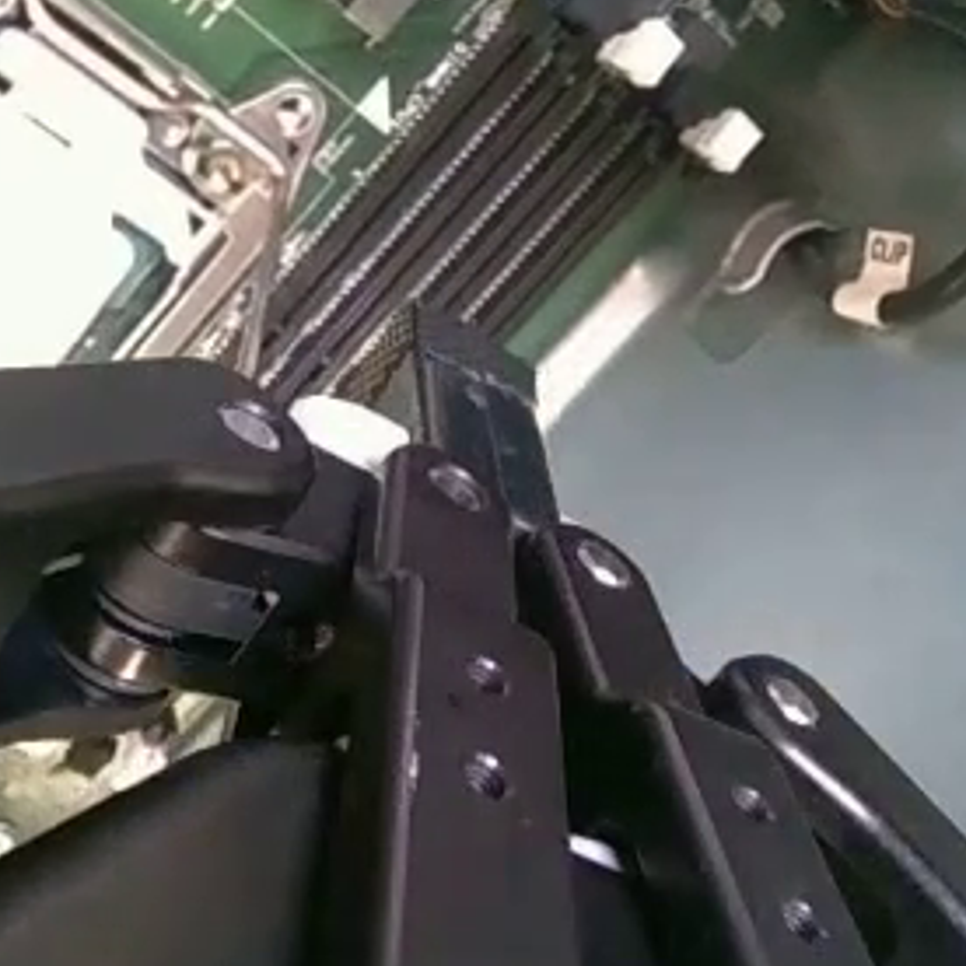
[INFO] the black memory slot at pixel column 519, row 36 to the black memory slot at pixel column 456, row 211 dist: 2.9 centimeters
